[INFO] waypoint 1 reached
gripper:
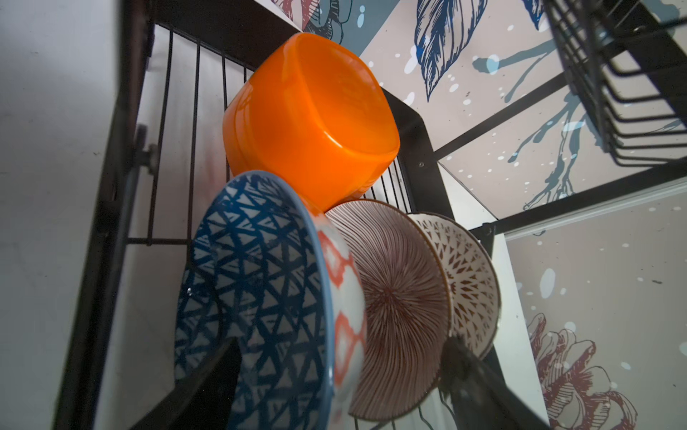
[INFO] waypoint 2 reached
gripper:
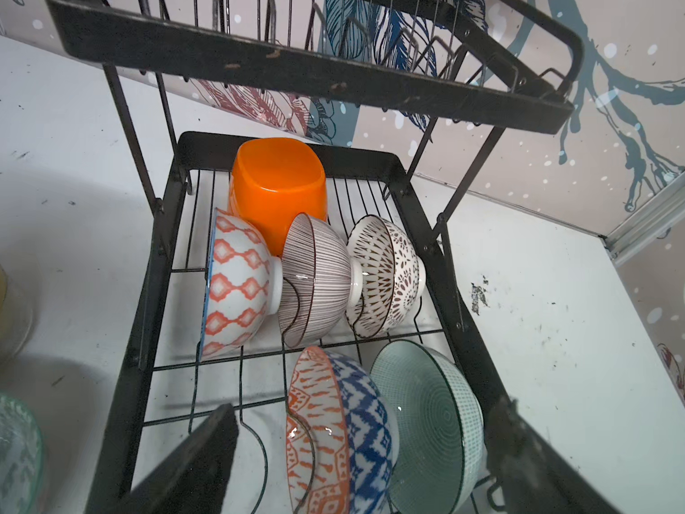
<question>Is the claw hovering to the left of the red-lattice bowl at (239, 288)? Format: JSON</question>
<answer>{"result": false}</answer>
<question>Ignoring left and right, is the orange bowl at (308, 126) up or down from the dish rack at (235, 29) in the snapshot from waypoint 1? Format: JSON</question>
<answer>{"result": "down"}</answer>
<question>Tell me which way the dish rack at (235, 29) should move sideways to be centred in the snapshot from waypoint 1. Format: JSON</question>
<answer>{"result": "right"}</answer>
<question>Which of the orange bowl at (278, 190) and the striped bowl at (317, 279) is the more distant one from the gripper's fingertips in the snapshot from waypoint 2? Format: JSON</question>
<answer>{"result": "orange bowl"}</answer>
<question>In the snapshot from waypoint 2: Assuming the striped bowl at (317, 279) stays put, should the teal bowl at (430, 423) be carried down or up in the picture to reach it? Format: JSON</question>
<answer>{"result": "up"}</answer>
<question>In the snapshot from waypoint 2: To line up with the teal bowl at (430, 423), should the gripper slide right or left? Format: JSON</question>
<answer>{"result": "right"}</answer>
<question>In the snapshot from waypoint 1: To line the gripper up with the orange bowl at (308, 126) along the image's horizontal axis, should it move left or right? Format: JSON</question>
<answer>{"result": "left"}</answer>
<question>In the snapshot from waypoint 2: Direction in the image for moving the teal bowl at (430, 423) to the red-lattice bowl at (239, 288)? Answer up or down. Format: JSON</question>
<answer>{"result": "up"}</answer>
